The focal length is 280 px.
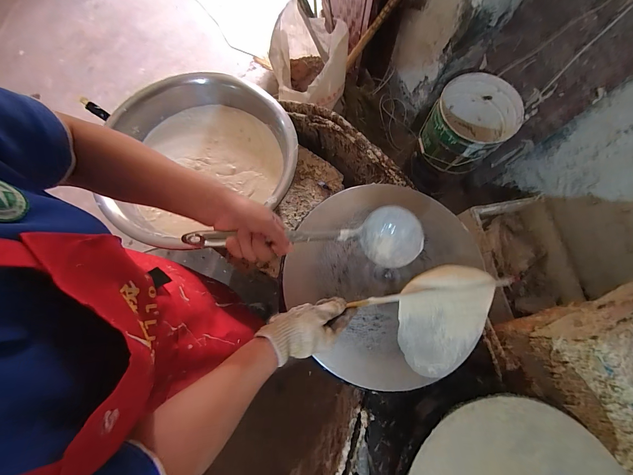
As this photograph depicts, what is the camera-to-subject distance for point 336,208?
578 millimetres

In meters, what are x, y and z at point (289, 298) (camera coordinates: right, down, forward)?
(-0.051, 0.117, 0.529)

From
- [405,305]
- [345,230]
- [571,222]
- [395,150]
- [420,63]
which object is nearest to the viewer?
[345,230]

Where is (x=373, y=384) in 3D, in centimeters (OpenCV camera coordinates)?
(9.9, 25.5, 48.1)

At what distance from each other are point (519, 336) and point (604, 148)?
0.785 m

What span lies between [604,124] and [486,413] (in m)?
1.094

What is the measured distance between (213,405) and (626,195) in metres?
1.418

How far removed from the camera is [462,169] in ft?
3.949

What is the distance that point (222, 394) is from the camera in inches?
13.21

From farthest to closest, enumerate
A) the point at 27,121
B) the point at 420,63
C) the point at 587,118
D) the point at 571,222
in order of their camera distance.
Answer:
the point at 420,63 > the point at 571,222 > the point at 587,118 > the point at 27,121

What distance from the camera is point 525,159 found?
1279 mm

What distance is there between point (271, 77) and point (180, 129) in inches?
44.77

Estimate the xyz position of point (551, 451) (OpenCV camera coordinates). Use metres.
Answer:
(0.381, 0.347, 0.448)

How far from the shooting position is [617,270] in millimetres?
1069

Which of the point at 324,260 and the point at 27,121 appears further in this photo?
the point at 324,260

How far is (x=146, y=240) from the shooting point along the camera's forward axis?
2.081 feet

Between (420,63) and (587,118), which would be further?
(420,63)

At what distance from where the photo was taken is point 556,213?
123.8 centimetres

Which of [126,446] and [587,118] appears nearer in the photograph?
[126,446]

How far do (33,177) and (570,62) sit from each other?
1.403 meters

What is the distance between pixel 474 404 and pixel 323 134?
79.6 centimetres

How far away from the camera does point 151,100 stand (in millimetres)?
796

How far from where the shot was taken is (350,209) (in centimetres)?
57.6
